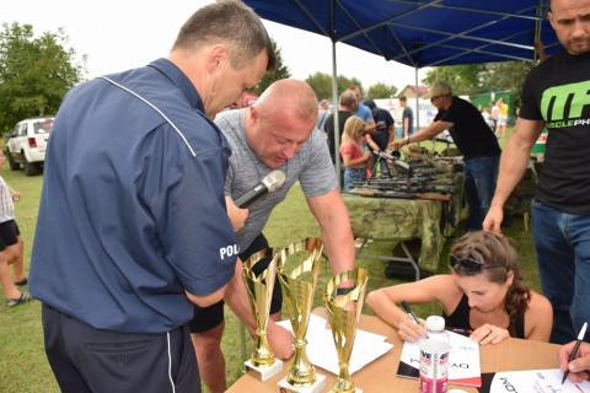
- Tell me how far into the scene the woman in black tank top sits, measured from the camera. Answer in a sentence.
- The camera is 1.74 m from the woman in black tank top.
- How long is it, the sunglasses at pixel column 471, row 265? Tell me briefly.
- Around 0.16 m long.
- Depth estimate for the pen at pixel column 575, row 349, please. Tell me briefly.
- 1.33 m.
- Range to the sunglasses at pixel column 471, row 265? Tell me briefly.
- Roughly 1.73 m from the viewpoint.
